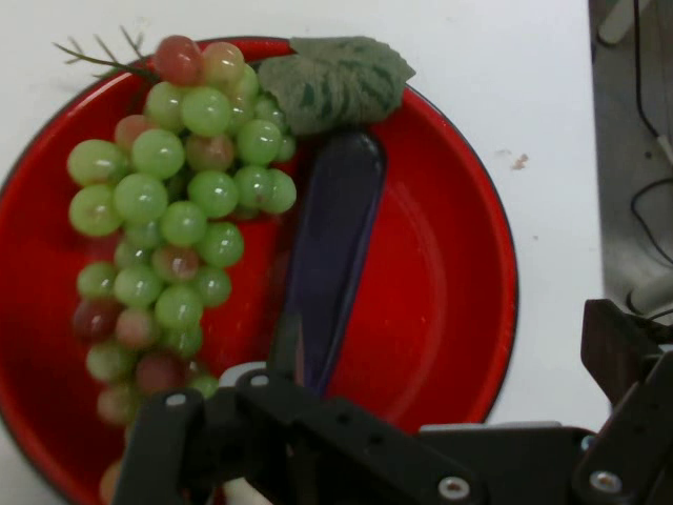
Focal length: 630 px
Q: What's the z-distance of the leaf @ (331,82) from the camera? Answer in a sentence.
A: It's roughly 0.306 m from the lens.
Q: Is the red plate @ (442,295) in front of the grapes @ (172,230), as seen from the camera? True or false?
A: false
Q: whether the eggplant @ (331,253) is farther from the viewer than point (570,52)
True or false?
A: false
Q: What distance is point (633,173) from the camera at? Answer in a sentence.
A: I'd estimate 1.020 m.
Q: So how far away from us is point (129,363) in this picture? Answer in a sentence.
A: It's roughly 0.265 m from the lens.
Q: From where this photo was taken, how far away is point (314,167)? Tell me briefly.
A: Somewhere near 0.311 m.
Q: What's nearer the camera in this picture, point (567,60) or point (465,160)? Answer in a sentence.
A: Point (465,160) is closer to the camera.
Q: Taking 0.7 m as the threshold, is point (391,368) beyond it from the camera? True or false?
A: false
